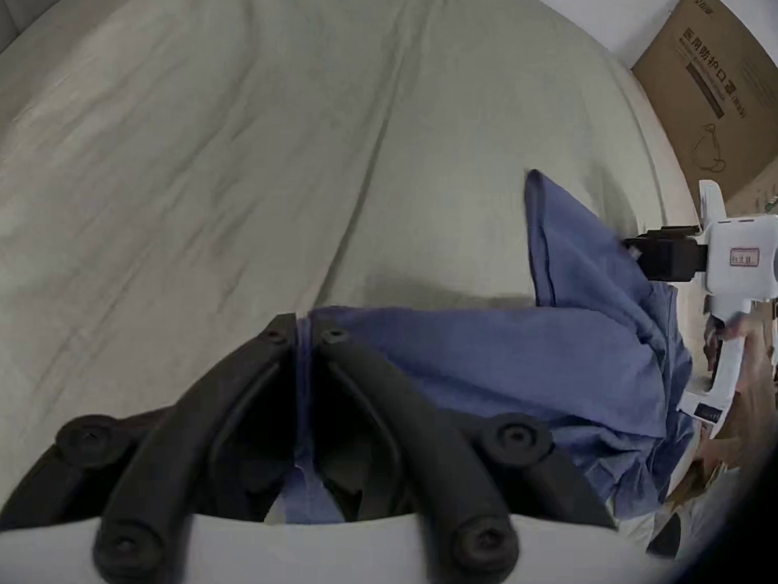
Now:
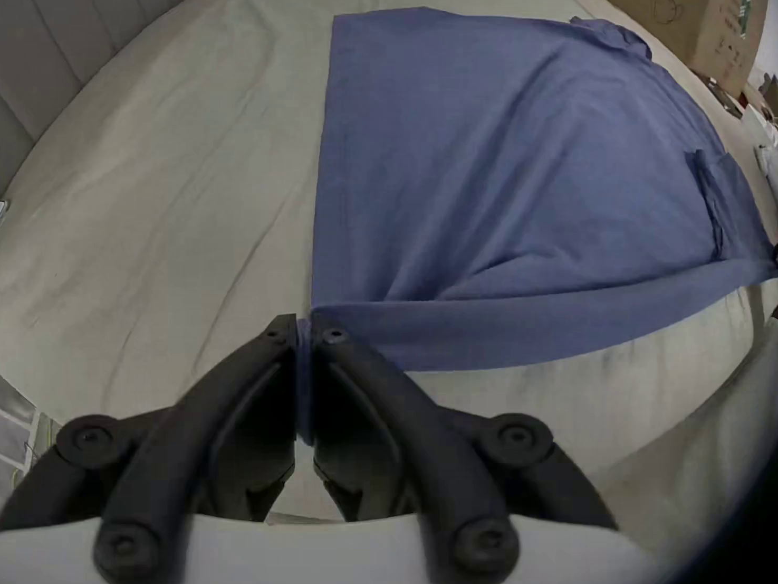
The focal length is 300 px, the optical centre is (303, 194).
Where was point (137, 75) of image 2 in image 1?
[65, 50]
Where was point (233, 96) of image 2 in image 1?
[149, 178]
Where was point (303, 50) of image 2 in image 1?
[282, 108]
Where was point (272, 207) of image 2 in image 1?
hidden
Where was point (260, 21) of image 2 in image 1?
[246, 10]
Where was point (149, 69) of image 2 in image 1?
[80, 46]
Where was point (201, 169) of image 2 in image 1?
[79, 324]
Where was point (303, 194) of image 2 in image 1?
hidden
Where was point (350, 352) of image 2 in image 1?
on the gripper
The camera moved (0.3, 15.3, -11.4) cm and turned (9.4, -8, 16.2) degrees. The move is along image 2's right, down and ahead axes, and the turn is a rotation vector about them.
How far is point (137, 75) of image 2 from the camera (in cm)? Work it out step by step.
In image 1: (65, 50)
Lens distortion: too large to triangulate
Depth by eye ~ 42.4 cm
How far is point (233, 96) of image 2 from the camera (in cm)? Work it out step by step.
In image 1: (149, 178)
Lens distortion: too large to triangulate
Depth by eye ~ 31.1 cm
